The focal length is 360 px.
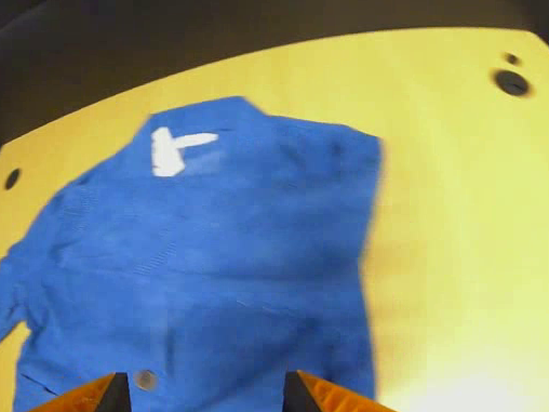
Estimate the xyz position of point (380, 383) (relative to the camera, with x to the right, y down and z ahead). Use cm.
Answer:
(9.3, 15.1, 23.2)

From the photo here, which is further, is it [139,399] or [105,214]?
[105,214]

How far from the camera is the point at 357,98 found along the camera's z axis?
383 millimetres

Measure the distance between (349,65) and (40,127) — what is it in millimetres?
606

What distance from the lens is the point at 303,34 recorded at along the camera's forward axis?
441 mm

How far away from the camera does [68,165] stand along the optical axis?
48.2 centimetres

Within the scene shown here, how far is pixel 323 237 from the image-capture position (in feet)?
0.976

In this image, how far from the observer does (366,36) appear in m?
0.436

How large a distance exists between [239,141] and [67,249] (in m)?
0.263

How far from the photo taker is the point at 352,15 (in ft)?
1.319

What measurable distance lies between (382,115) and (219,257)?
0.247 meters

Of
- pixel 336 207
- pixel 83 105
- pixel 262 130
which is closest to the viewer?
pixel 336 207

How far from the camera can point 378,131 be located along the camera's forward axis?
1.158 ft

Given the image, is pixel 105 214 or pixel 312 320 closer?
pixel 312 320

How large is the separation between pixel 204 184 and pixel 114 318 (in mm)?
189

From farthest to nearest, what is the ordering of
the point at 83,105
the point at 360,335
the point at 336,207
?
the point at 83,105
the point at 336,207
the point at 360,335

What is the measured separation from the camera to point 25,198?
48.4cm

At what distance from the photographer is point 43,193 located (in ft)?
1.548

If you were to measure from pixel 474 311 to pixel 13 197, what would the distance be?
27.81 inches

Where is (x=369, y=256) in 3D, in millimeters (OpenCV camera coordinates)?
(83, 47, 289)

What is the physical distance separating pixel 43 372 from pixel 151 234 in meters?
0.232

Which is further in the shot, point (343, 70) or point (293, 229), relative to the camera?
point (343, 70)

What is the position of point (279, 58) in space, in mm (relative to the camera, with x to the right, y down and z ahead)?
(19, -236, 454)
